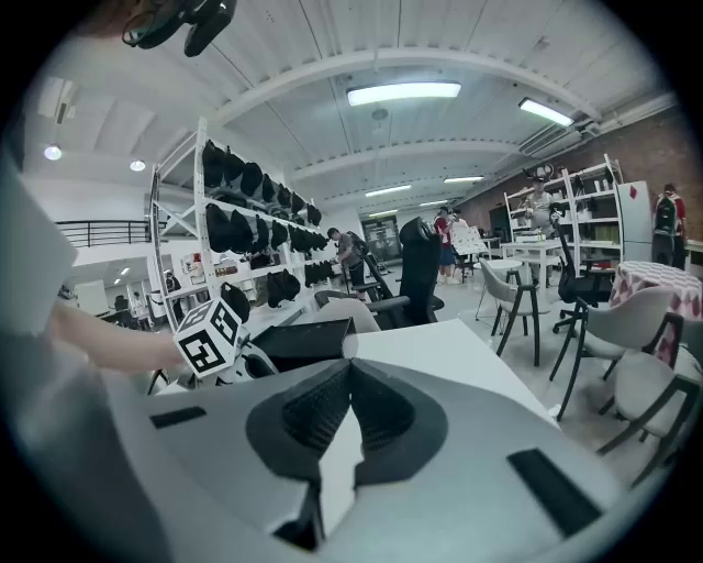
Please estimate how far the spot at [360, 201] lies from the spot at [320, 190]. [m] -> about 1.176m
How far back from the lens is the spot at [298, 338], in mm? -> about 357mm
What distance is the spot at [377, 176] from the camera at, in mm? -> about 3592mm
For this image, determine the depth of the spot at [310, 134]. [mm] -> about 1896mm
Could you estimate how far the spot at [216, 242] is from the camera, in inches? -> about 26.3in
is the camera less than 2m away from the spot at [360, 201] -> no
